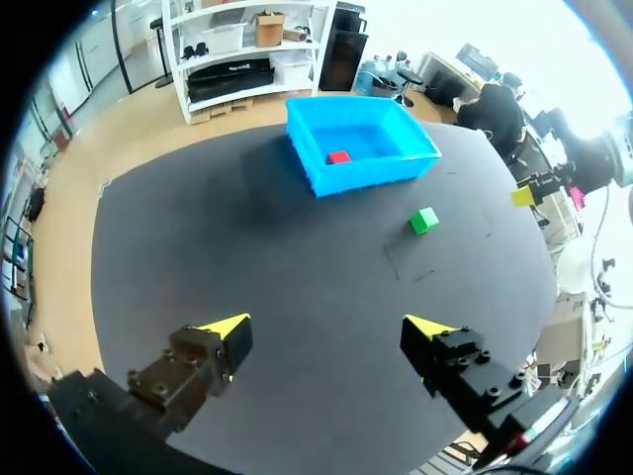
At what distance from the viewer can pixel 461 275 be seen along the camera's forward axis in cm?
29.5

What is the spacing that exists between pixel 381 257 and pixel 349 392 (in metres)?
0.186

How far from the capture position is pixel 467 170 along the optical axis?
0.415 metres

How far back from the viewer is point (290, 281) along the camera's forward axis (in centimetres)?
24.9

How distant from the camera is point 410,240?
0.981 ft

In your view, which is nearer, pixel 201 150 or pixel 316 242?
pixel 316 242

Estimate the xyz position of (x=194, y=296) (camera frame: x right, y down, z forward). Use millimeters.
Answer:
(-165, 68, 218)

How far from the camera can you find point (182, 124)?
3.931 feet

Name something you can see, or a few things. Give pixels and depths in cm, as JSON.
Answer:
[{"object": "red cube", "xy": [339, 156], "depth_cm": 29.1}, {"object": "green cube", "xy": [424, 219], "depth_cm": 28.4}]

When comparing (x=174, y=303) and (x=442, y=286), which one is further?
(x=442, y=286)

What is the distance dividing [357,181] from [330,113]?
15.3cm

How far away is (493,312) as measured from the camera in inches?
11.06

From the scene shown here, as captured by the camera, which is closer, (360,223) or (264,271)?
(264,271)

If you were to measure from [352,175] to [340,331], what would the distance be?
20.2 cm

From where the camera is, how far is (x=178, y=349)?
2.44 inches

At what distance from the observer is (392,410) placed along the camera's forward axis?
202 mm

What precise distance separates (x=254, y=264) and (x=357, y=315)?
14.3 cm

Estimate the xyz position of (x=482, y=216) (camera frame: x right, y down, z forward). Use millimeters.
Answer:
(345, -58, 364)
